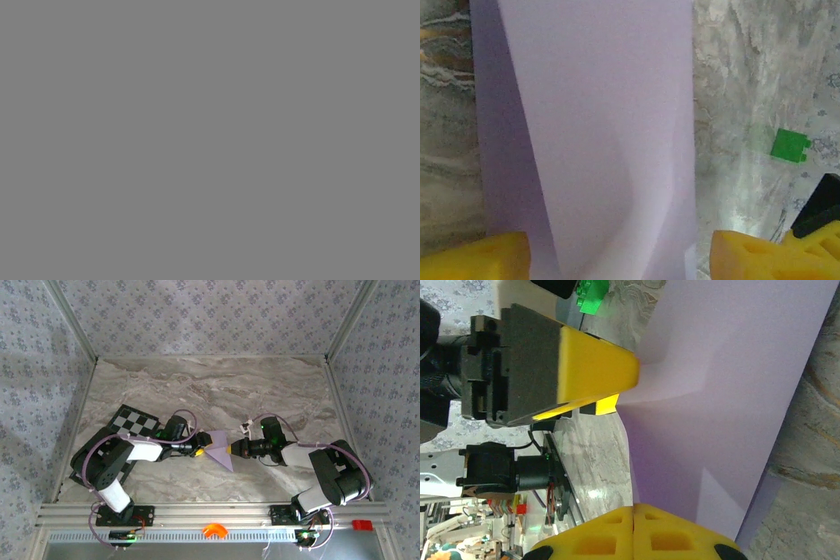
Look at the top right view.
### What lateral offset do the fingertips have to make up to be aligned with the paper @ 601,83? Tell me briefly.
It's 0.2 in to the left.

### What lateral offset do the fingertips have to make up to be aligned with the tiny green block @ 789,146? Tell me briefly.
It's 7.1 in to the right.

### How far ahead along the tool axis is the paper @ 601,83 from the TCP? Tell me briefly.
1.0 in from the fingertips.

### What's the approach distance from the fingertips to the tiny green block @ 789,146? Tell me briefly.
It's 10.0 in.

